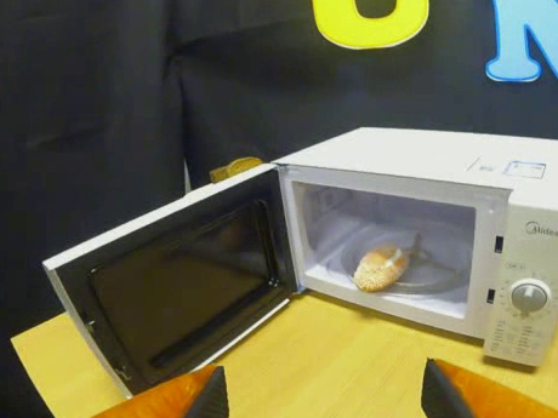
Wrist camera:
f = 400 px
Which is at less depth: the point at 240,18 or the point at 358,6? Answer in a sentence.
Between the point at 358,6 and the point at 240,18, the nearer to the camera turns out to be the point at 358,6.
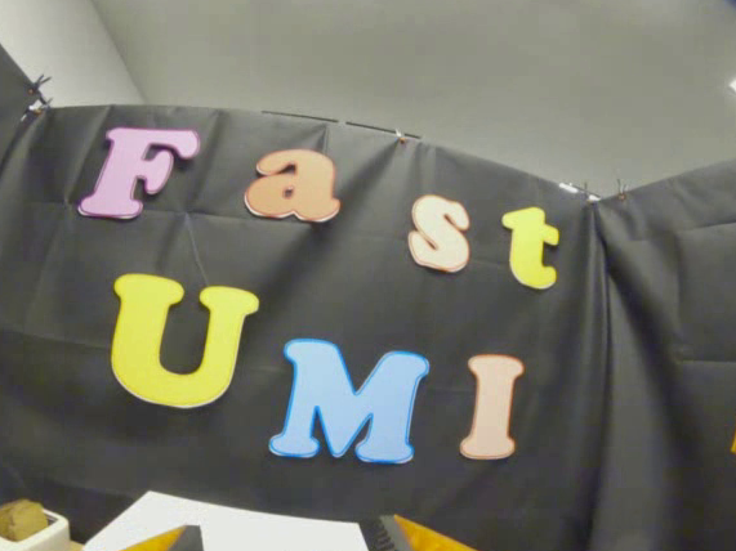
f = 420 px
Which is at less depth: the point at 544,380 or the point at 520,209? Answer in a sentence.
Between the point at 520,209 and the point at 544,380, the nearer to the camera turns out to be the point at 544,380.
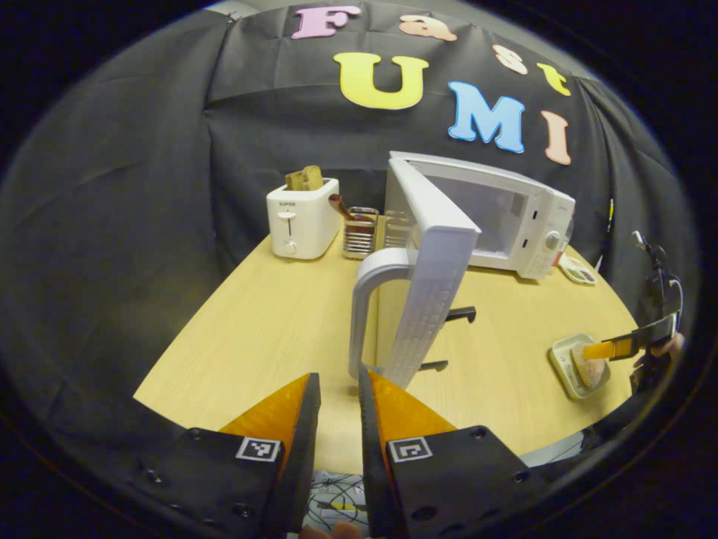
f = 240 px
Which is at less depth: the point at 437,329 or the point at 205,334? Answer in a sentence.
Between the point at 205,334 and the point at 437,329, the nearer to the camera turns out to be the point at 437,329.
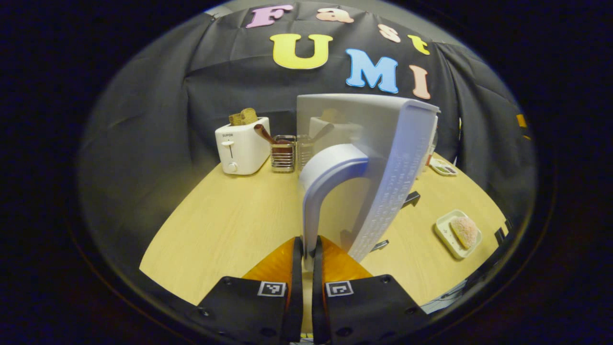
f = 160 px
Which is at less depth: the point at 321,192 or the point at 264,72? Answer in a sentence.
Between the point at 264,72 and the point at 321,192, the nearer to the camera turns out to be the point at 321,192.
